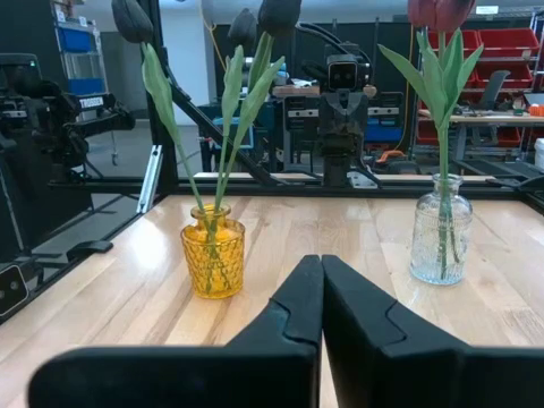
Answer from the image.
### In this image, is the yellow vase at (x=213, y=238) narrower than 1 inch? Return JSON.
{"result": false}

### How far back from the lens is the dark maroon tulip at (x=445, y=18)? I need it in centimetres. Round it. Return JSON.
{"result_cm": 36}

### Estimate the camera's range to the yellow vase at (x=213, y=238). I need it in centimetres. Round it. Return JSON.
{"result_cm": 40}

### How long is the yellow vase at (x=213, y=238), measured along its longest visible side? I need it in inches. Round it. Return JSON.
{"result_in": 4}

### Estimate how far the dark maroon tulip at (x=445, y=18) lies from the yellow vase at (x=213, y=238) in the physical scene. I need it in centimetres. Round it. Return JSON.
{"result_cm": 33}

